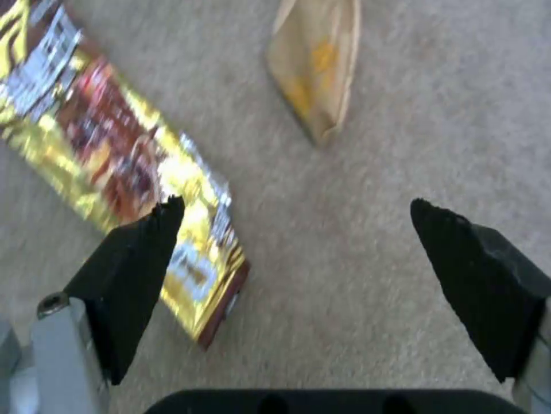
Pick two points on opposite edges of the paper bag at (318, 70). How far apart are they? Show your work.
Physical span ≈ 6.8 cm
Endpoints: (267, 64), (353, 74)
Apparent span = sqrt((353 - 267)^2 + (74 - 64)^2) = 87 px
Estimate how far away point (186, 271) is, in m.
0.17
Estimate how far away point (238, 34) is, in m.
0.23
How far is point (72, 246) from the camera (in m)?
0.17
